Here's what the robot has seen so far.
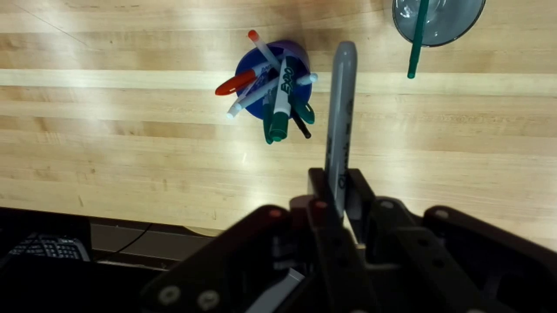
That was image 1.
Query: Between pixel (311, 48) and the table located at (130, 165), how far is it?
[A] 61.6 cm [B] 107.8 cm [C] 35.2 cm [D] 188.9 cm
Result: [C] 35.2 cm
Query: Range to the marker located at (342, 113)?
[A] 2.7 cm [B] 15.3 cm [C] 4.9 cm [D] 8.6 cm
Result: [B] 15.3 cm
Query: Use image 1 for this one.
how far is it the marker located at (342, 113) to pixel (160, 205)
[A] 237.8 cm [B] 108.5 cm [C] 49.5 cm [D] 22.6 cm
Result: [C] 49.5 cm
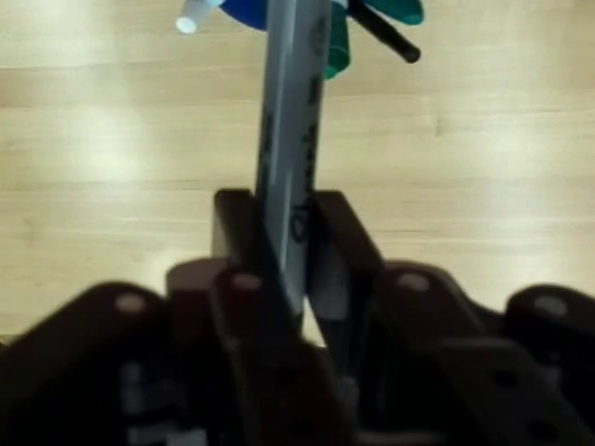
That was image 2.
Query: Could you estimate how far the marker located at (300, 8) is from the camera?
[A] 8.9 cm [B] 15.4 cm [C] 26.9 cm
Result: [B] 15.4 cm
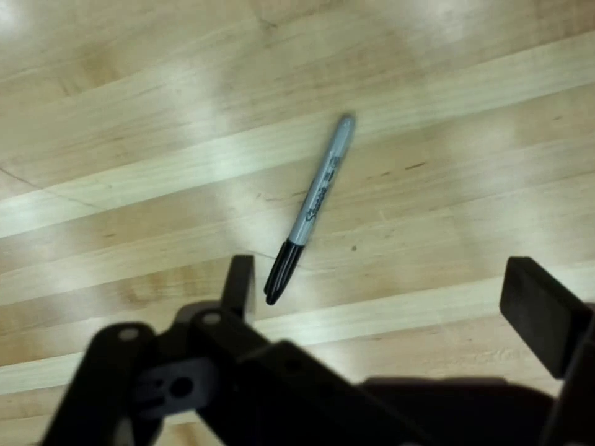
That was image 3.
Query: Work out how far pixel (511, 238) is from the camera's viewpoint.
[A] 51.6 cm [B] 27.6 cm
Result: [B] 27.6 cm
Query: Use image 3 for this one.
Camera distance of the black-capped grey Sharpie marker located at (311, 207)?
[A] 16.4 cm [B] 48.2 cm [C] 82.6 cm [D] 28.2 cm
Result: [D] 28.2 cm
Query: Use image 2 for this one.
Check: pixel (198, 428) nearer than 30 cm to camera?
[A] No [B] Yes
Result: [B] Yes
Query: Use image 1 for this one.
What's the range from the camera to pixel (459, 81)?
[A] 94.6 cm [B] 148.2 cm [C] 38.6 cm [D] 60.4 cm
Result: [C] 38.6 cm
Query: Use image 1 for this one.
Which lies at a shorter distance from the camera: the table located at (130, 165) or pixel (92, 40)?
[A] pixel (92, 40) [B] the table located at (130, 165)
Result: [A] pixel (92, 40)
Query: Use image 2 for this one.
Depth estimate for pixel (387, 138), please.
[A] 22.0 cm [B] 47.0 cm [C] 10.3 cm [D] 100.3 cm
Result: [B] 47.0 cm
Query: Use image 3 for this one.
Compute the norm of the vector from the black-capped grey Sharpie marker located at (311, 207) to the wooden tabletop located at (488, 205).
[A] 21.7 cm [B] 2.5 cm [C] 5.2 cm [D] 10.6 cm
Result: [D] 10.6 cm
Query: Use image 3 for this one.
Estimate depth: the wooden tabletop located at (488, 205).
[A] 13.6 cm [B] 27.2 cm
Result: [B] 27.2 cm
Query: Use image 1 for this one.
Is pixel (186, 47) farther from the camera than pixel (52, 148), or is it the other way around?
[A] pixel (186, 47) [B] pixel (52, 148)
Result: [B] pixel (52, 148)
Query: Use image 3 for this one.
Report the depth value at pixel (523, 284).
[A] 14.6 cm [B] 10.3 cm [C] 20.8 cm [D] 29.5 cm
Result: [A] 14.6 cm
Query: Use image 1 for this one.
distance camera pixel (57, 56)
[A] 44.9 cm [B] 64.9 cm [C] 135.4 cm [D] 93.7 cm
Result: [A] 44.9 cm
